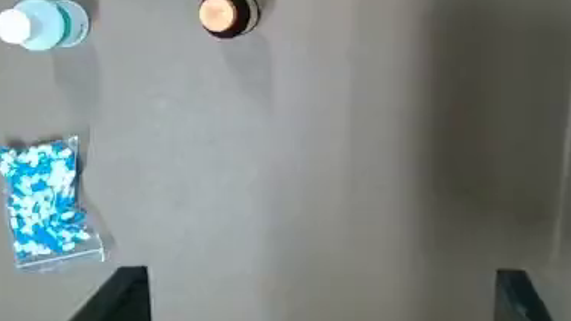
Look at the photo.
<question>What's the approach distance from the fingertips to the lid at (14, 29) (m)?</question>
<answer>0.338 metres</answer>
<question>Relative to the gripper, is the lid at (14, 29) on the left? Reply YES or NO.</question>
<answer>YES</answer>
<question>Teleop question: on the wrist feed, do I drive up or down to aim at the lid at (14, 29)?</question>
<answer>up</answer>
